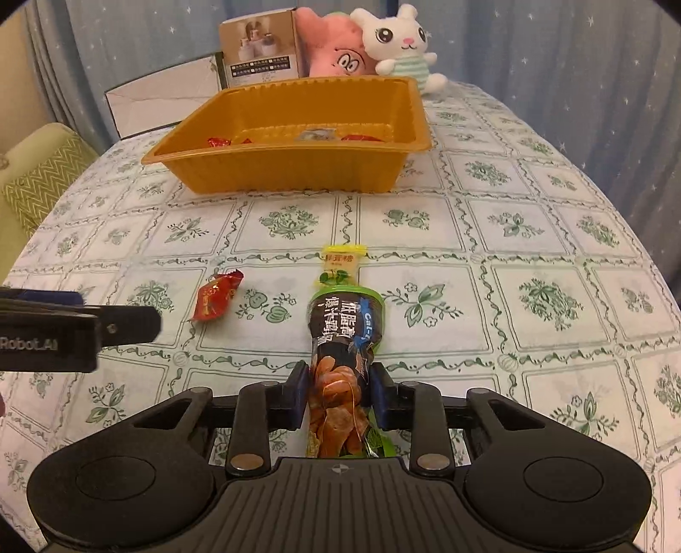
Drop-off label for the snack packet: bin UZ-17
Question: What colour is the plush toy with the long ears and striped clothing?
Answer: The plush toy is mainly white.

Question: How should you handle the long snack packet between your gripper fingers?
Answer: Grip it gently but securely so the packet does not burst or crush the food inside.

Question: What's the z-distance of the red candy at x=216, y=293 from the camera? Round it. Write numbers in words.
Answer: Nineteen centimetres

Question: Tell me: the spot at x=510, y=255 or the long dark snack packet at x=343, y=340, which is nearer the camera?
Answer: The long dark snack packet

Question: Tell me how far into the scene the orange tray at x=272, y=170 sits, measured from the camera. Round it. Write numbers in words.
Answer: Twenty-six centimetres

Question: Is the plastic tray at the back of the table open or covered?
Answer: The tray is open at the top.

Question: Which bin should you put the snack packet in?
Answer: Bin UZ-17

